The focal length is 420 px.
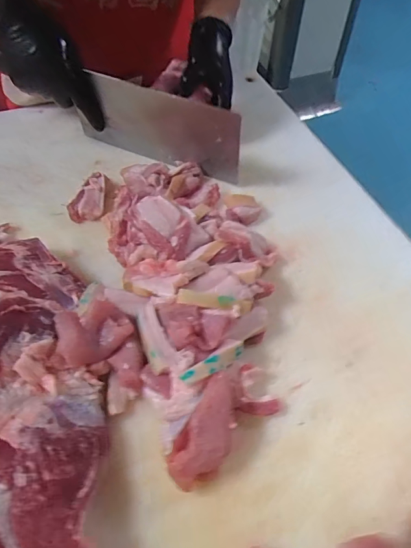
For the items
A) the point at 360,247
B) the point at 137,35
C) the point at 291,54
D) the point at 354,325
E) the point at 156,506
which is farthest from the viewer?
the point at 291,54

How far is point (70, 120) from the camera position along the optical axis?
0.614m

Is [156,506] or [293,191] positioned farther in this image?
[293,191]

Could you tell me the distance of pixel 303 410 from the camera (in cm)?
35.8

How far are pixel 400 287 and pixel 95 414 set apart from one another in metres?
0.329

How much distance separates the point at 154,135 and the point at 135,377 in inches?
13.43

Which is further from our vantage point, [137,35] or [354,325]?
[137,35]

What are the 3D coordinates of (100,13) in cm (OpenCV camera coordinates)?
(-13.5, -33.5, 54.3)

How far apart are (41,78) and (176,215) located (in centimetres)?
24.8

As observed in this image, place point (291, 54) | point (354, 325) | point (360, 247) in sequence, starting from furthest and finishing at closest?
point (291, 54) → point (360, 247) → point (354, 325)

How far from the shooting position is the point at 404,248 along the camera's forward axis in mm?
479

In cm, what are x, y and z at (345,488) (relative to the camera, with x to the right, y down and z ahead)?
(10.7, 16.4, 32.2)

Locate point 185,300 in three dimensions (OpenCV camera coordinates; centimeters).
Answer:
(-1.7, 2.3, 36.6)

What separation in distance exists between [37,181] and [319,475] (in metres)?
0.454

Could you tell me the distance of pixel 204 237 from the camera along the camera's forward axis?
42.9cm

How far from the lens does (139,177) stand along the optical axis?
20.06 inches

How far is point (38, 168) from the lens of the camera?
0.547 metres

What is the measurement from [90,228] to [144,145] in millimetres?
164

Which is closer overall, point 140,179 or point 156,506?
point 156,506

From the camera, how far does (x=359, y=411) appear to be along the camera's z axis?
35.6 centimetres

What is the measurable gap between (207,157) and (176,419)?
1.063ft

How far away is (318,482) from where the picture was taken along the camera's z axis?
32.4 centimetres

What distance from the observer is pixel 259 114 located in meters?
0.625
